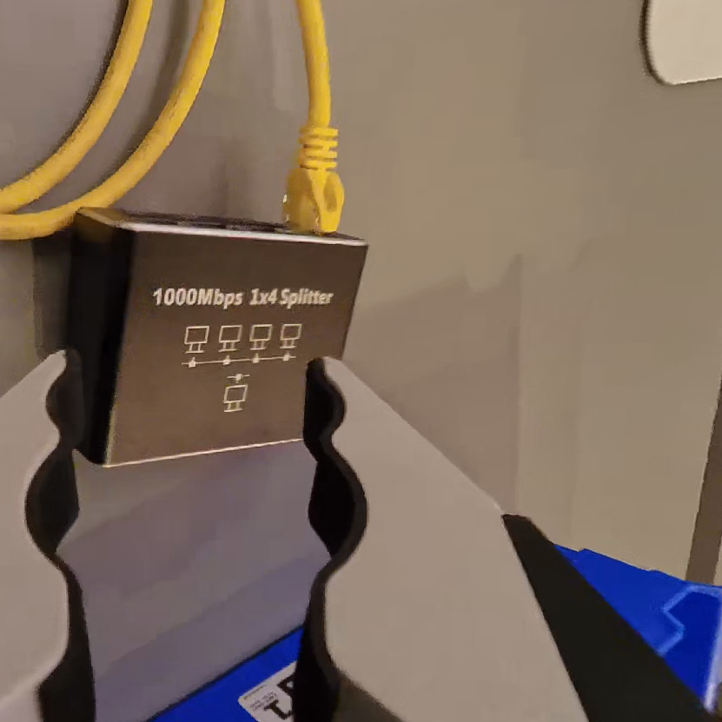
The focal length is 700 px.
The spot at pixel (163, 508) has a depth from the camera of 0.222 meters.
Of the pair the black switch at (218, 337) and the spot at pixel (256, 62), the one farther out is the spot at pixel (256, 62).
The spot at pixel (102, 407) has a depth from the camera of 0.166 meters.
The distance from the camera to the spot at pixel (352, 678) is 0.069 meters.
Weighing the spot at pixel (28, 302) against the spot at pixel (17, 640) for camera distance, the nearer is the spot at pixel (17, 640).
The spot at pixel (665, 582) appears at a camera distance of 0.288 meters.
